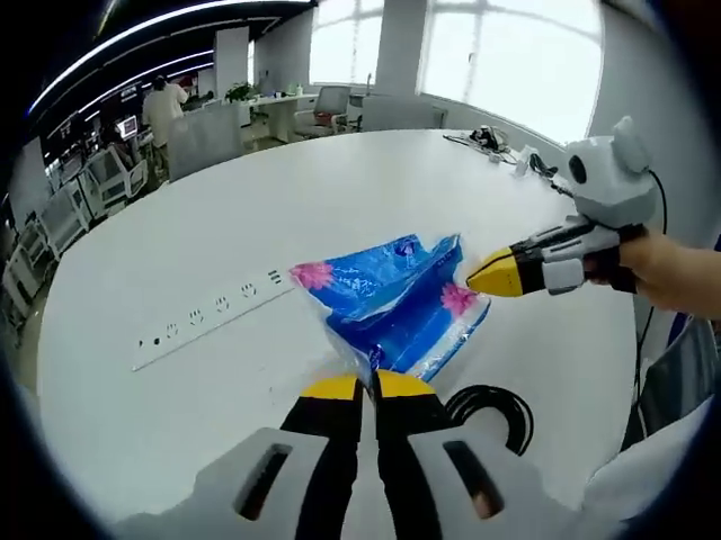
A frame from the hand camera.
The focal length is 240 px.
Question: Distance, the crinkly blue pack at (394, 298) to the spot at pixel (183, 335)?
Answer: 10.4 inches

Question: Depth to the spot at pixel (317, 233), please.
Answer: 14.7 inches

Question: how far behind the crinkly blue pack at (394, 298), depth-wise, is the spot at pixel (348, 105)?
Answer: 84.5 inches

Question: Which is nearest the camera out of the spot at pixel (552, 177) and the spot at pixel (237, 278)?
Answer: the spot at pixel (237, 278)

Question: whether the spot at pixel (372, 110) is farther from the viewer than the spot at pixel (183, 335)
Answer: yes

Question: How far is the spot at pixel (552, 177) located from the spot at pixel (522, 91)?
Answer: 46.1 inches

